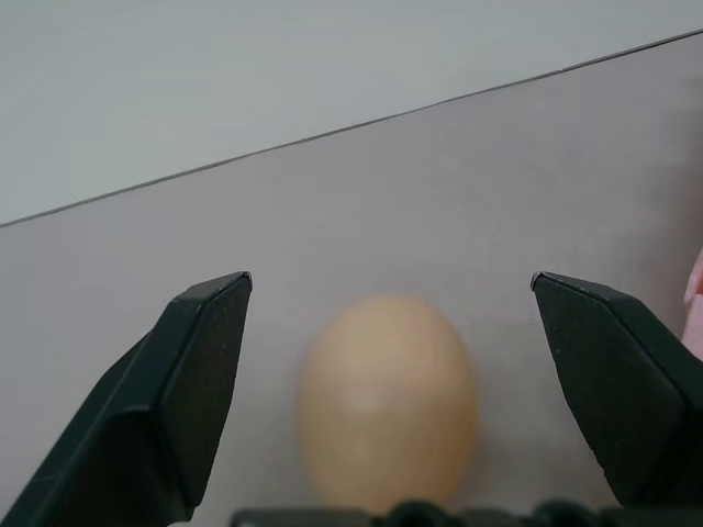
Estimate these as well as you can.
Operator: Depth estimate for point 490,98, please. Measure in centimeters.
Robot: Around 21.0 cm.
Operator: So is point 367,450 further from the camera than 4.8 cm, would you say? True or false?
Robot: True
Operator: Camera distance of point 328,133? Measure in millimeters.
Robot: I'd estimate 216 mm.
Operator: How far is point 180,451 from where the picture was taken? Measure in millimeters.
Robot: Maybe 62 mm.
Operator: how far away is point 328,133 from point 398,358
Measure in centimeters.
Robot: Somewhere around 14.6 cm.
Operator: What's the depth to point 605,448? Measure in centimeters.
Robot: About 7.2 cm from the camera.
